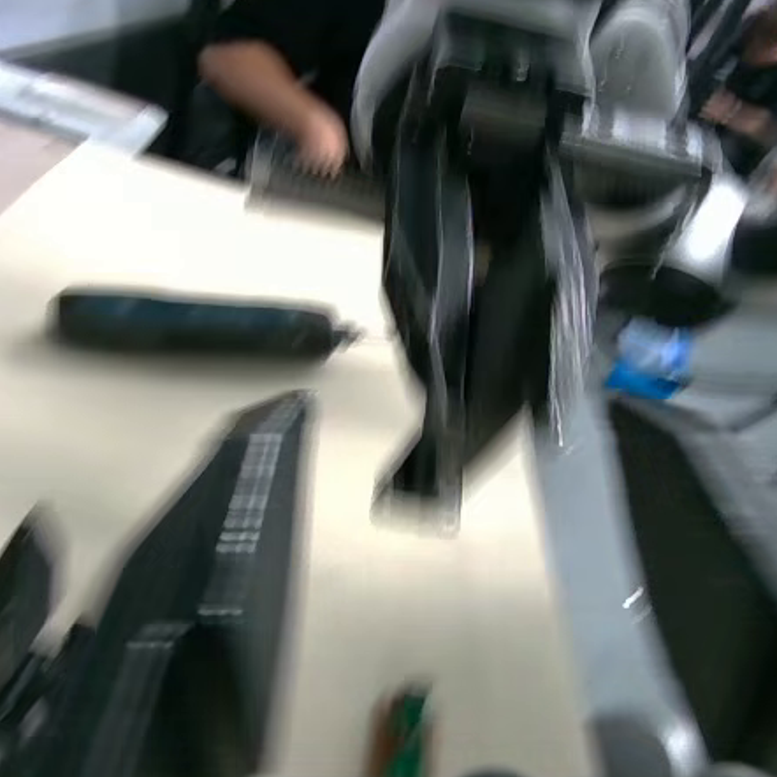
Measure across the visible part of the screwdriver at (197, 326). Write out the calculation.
Actual size ≈ 18.8 cm
Opposite edges: (50, 314), (356, 340)
Size in pixels = √((356 - 50)² + (340 - 314)²) = 307 px
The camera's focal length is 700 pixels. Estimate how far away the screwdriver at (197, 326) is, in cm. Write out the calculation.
Distance = focal length × actual size / size in pixels = 700 × 18.8 / 307 = 42.9 cm
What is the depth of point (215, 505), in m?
0.068
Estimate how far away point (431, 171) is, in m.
0.129
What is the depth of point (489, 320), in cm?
11.5
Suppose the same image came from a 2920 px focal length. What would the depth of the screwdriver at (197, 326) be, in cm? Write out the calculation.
Distance = focal length × actual size / size in pixels = 2920 × 18.8 / 307 = 178.8 cm
